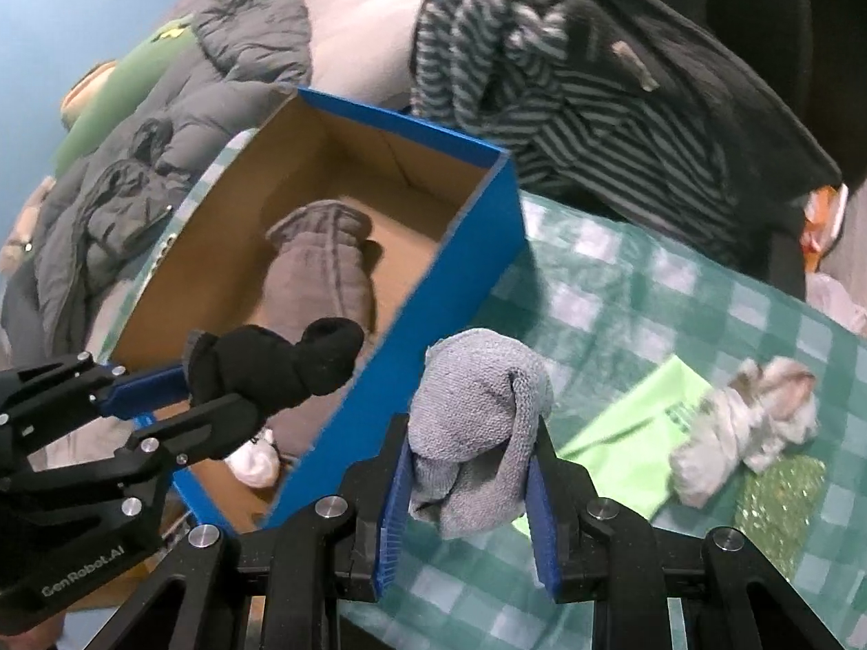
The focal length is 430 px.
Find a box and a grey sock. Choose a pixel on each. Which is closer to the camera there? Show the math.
Box: at (440, 192), depth ≈ 35.2 cm
Grey sock: at (482, 397), depth ≈ 10.3 cm
Depths: 10.3 < 35.2
Closer: grey sock
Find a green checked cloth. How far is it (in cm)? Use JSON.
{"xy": [604, 297], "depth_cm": 31.4}
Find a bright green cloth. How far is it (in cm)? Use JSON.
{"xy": [627, 443], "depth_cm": 27.6}
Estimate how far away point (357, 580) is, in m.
0.062
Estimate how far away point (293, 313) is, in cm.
30.6
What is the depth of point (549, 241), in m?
0.339
